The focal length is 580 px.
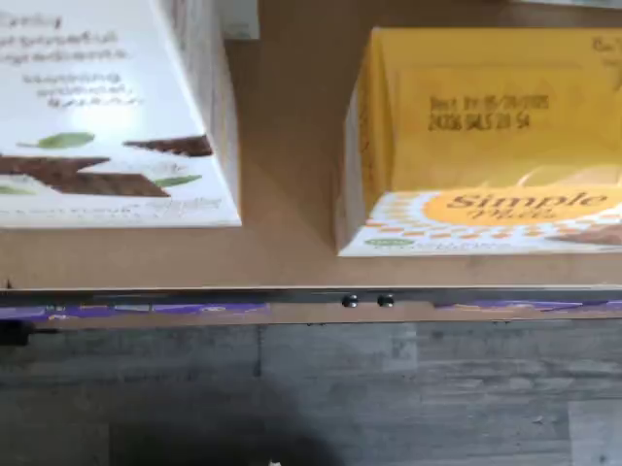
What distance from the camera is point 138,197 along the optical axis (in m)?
0.210

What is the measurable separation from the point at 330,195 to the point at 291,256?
0.036 metres

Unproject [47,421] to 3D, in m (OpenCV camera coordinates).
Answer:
(-0.440, 0.288, 0.954)

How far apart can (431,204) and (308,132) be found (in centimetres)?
13.9

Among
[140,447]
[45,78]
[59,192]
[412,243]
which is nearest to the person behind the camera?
[45,78]

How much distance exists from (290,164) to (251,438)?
2.538 ft

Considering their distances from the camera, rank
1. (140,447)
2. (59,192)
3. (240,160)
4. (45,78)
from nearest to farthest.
(45,78), (59,192), (240,160), (140,447)

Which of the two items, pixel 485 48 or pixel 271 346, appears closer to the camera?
pixel 485 48

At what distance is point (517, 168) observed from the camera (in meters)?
0.147

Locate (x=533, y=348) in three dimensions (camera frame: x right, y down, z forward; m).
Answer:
(0.366, 0.179, 1.010)

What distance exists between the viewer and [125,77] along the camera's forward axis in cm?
11.7

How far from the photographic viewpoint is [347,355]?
39.06 inches

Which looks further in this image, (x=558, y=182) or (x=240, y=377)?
(x=240, y=377)

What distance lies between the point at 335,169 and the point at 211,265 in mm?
74

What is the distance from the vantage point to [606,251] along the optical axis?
0.280 m

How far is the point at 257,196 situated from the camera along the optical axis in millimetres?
282

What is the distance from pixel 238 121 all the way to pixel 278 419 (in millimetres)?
780

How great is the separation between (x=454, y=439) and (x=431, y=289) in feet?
2.532

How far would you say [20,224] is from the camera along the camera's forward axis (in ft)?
0.846

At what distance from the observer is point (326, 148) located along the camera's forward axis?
288 mm

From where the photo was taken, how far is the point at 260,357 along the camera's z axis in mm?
985

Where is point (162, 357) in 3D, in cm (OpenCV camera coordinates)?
(-26.1, 19.0, 97.8)

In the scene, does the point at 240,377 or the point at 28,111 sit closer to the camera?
the point at 28,111
